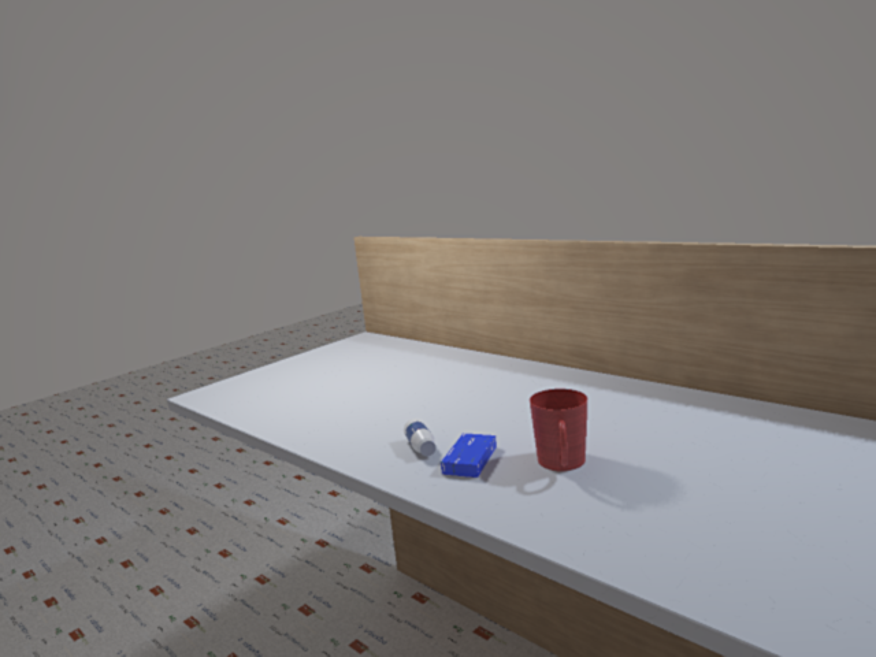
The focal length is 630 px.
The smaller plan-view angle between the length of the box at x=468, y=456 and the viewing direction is 23°.
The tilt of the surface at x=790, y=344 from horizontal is 90°.
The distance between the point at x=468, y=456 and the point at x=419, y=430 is 4.7 inches.
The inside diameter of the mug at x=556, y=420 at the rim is 3.7 inches.
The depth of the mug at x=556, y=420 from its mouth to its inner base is 4.2 inches.
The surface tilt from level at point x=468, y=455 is 0°.
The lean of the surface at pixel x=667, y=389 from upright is 89°.
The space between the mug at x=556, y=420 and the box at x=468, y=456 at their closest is 3.1 inches.
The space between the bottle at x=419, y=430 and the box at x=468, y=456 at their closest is 1.2 inches.
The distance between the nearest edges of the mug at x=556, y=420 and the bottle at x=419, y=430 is 6.9 inches.
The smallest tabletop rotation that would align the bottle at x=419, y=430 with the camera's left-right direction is 73°.
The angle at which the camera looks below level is 15°.
